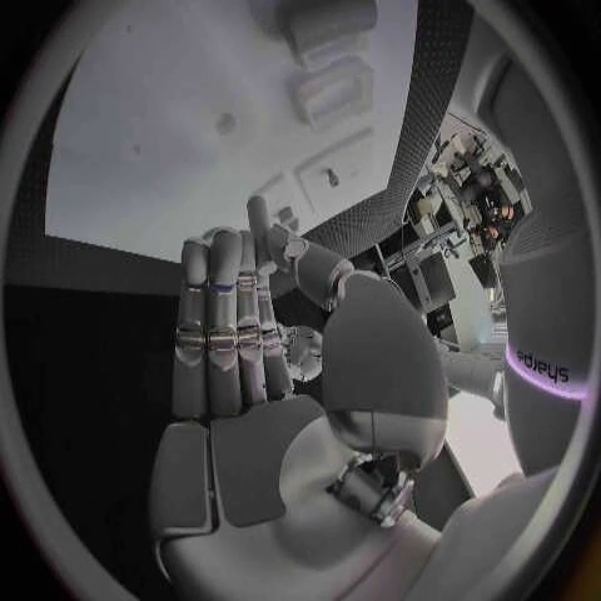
The spot at pixel (198, 130) — depth?
Somewhere near 9.9 centimetres.
The spot at pixel (147, 291) — depth?
Somewhere near 26.3 centimetres.
The spot at pixel (263, 175) — depth?
Somewhere near 18.0 centimetres.
The spot at pixel (272, 135) — depth?
Somewhere near 13.7 centimetres.
The spot at pixel (351, 132) — depth?
Somewhere near 15.6 centimetres.
